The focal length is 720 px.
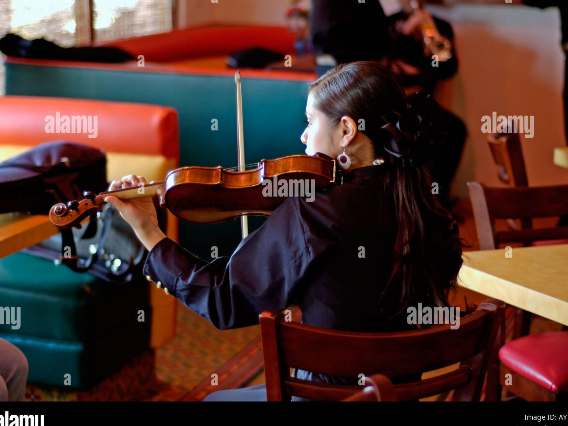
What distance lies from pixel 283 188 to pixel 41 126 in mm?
1535

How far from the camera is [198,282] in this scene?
1154mm

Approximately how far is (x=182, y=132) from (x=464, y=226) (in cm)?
168

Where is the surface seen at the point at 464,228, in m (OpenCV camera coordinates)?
(0.97, 0.08, 3.84)

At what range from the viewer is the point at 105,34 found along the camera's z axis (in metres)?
4.65

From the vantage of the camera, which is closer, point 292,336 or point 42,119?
point 292,336

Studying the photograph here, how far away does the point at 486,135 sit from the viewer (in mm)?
4507

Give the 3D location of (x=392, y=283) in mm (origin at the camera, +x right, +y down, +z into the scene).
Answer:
(171, 110, 1125)

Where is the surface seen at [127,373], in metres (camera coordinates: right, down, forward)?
(-0.48, 0.50, 2.21)

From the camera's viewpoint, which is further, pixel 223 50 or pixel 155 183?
pixel 223 50

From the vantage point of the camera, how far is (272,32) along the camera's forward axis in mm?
5147

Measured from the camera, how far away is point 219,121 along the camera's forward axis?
9.87 ft

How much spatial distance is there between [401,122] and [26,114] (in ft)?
5.77

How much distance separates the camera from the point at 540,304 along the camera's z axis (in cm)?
128

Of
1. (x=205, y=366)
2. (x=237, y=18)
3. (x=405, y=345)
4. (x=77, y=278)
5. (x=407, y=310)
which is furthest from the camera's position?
(x=237, y=18)

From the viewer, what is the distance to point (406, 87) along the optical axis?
3821mm

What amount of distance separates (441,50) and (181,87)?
1669 mm

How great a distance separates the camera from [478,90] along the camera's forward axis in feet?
14.7

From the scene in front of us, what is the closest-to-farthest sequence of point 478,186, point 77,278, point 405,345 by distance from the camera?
point 405,345
point 478,186
point 77,278

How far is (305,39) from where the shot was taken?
482 cm

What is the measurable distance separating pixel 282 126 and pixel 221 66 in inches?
79.3

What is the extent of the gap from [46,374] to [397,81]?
137 centimetres

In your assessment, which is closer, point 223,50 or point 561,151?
point 561,151
